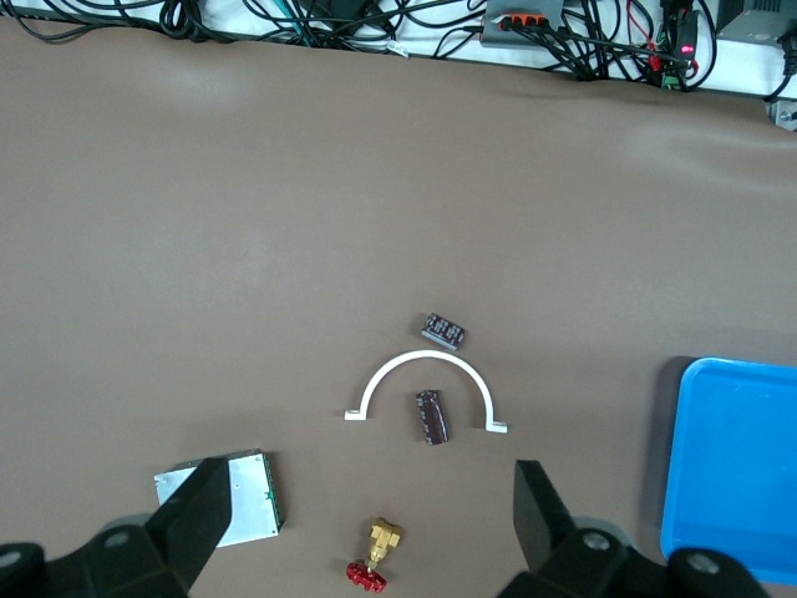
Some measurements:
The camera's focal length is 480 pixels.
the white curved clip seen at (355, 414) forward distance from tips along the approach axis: 0.43 m
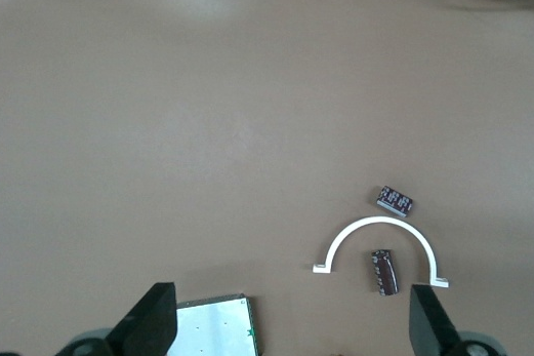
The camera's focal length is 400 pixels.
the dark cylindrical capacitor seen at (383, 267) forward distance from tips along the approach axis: 0.41 m
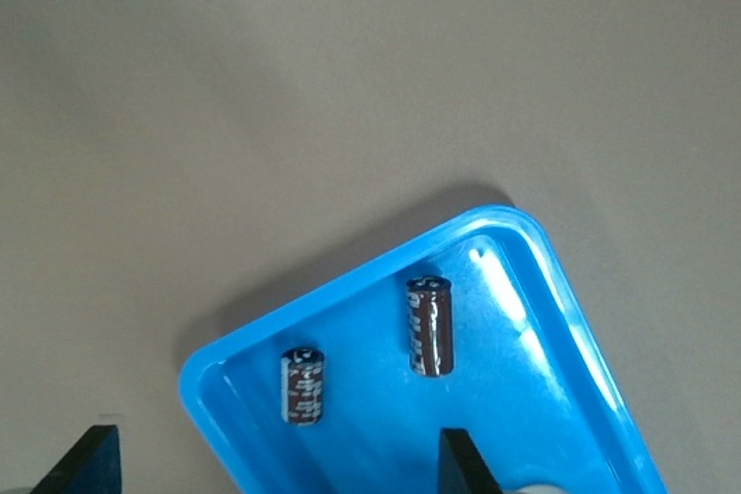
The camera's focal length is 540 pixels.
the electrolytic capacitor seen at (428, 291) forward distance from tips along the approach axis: 0.18 m
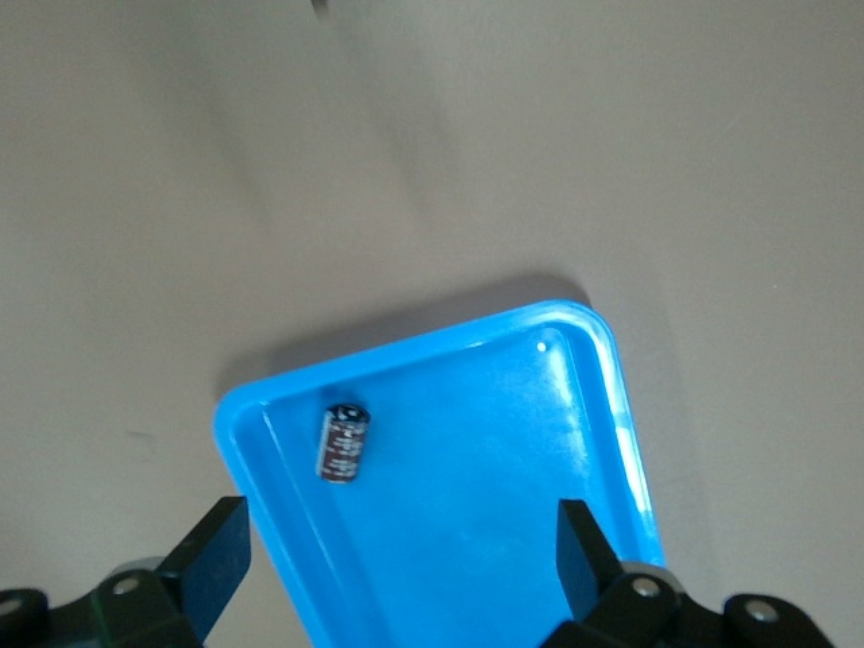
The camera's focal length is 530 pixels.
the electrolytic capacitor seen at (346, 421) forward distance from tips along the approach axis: 0.17 m
